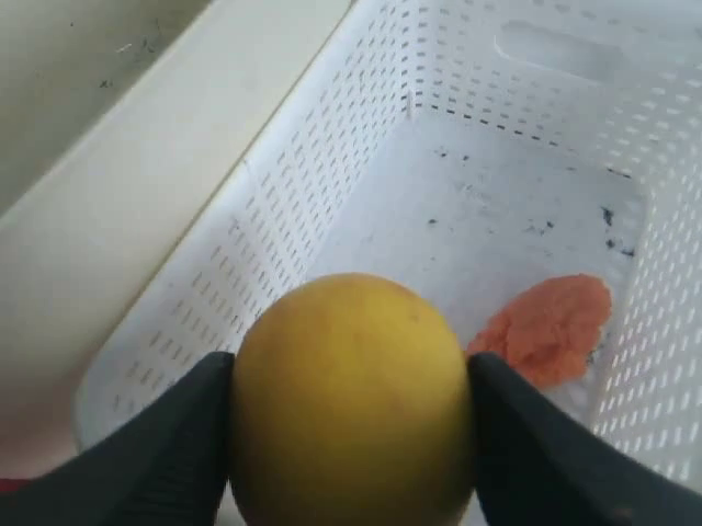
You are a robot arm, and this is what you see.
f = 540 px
Of the spot at (196, 203) and the spot at (386, 370), the more distant from the viewpoint is the spot at (196, 203).
The scene depth at the spot at (188, 66) is 12 cm.
The distance between the lens and the lemon at (351, 363) is 9 cm.
From the lens, the orange scrap at (543, 330) is about 19 cm away.
Taking depth into account, the lemon at (351, 363) and the orange scrap at (543, 330) are 12 cm apart.
The range from the camera to the spot at (153, 273) is 15 cm.
